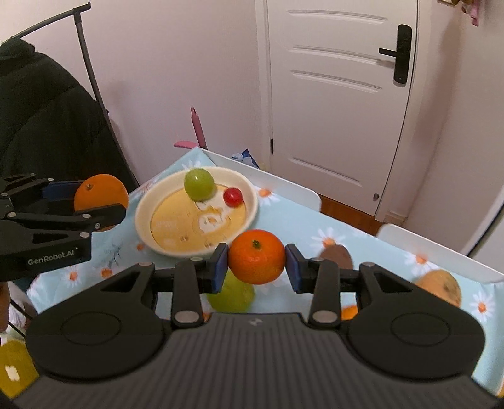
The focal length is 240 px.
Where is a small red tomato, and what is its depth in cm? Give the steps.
Position in the image: (233, 198)
Opposite edges: (229, 187), (236, 207)
Size in the image = √((236 − 229)² + (207 − 187)²) = 21 px
Physical size ≈ 3.3 cm
Distance from the camera = focal length × physical size / size in the image = 240 × 3.3 / 21 = 37.7 cm
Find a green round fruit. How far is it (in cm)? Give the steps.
Position in the image: (200, 186)
Opposite edges: (194, 168), (204, 200)
Size in the image = √((204 − 194)² + (200 − 168)²) = 34 px
Physical size ≈ 5.7 cm
Distance from the camera = focal length × physical size / size in the image = 240 × 5.7 / 34 = 40.2 cm
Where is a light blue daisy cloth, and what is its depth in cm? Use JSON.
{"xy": [118, 247], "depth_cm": 33.4}
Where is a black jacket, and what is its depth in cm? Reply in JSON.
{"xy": [84, 149], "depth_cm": 50.6}
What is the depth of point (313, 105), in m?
1.170
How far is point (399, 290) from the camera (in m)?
0.068
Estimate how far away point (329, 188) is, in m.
1.435
